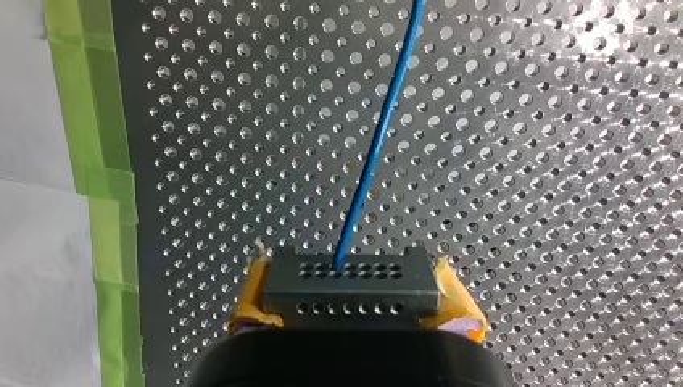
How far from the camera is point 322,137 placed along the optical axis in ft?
1.204

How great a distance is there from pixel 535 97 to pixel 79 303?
0.425 m

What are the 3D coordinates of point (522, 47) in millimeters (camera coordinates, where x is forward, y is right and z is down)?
(327, 120, -107)

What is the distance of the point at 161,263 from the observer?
0.421m

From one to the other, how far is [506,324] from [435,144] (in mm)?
171

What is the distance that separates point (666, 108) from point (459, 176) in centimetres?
14.4

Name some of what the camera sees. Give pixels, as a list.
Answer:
- connector (351, 278)
- blue cable (379, 137)

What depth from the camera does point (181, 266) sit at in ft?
1.383

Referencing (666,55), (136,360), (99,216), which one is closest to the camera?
(666,55)

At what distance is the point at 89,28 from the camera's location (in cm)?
34.8

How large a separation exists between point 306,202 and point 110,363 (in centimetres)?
26.3

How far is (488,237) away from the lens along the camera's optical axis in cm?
38.3

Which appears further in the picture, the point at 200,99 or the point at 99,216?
the point at 99,216

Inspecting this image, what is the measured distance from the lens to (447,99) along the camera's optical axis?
0.345m

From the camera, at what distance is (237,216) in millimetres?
399

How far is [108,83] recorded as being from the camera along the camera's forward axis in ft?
1.190

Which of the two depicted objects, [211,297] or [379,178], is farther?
[211,297]

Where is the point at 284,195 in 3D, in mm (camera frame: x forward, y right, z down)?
(388, -48, -9)
